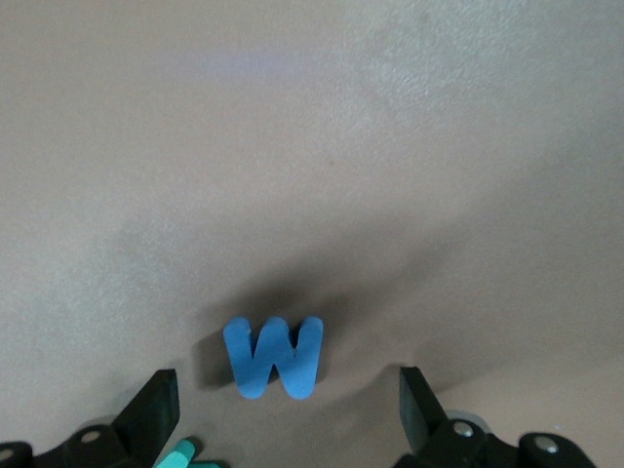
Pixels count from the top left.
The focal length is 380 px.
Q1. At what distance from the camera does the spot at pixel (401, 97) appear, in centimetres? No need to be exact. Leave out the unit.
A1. 14

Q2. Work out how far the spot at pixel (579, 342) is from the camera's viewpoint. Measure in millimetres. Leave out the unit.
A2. 147

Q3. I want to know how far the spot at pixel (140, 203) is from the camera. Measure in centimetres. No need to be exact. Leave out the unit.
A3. 15

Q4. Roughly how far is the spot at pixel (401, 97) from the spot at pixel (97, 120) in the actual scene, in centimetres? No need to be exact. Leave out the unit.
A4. 12

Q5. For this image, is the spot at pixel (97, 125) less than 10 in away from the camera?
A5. yes

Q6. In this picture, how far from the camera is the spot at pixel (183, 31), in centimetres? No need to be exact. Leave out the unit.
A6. 14

